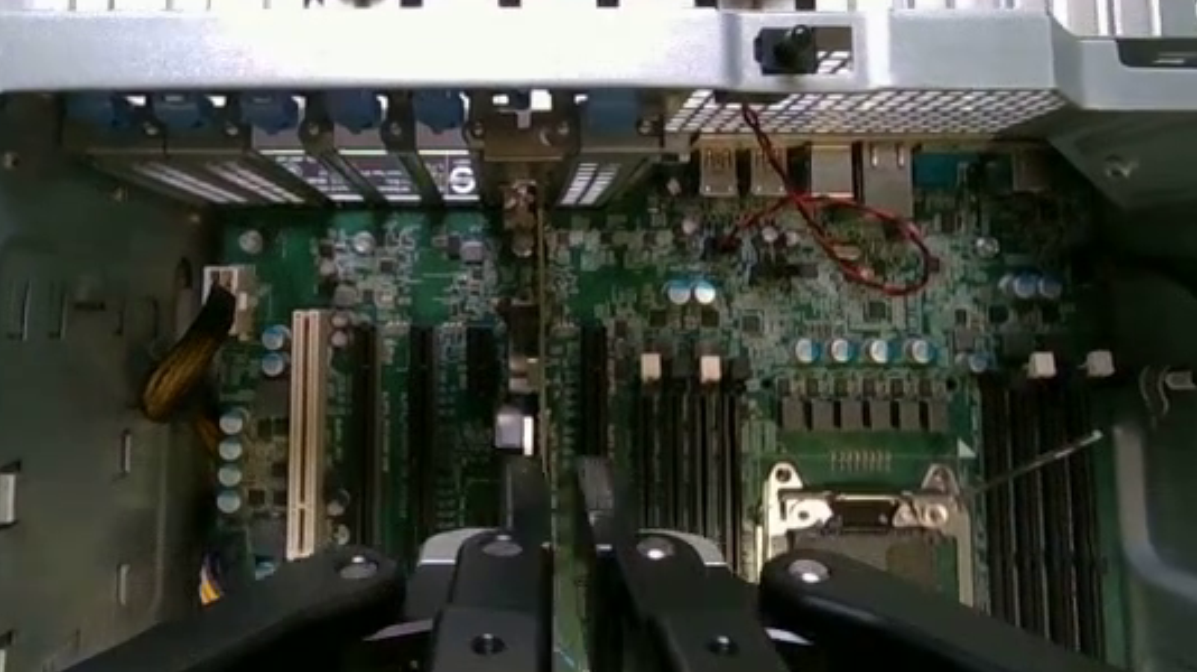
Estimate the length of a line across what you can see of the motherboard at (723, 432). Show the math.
Actual size ≈ 30.9 cm
Edge pixels: (217, 474), (1088, 403)
Size in pixels = sqrt((1088 - 217)^2 + (474 - 403)^2) = 874 px
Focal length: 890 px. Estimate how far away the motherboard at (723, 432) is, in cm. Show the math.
Distance = focal length * actual size / size in pixels = 890 * 30.9 / 874 = 31.5 cm
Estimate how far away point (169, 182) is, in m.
0.26
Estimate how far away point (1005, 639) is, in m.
0.09
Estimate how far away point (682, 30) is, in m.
0.18
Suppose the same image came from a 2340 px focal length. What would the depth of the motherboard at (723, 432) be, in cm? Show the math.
Distance = focal length * actual size / size in pixels = 2340 * 30.9 / 874 = 82.7 cm
